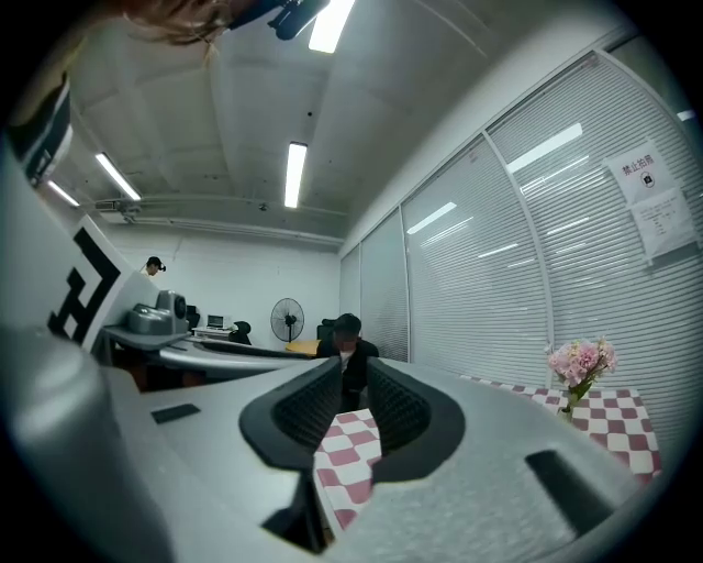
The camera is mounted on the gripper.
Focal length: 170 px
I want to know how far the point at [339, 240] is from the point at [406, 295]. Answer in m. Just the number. 2.40
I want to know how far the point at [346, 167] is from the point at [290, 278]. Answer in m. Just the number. 2.48
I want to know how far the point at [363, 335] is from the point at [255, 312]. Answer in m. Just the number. 2.23
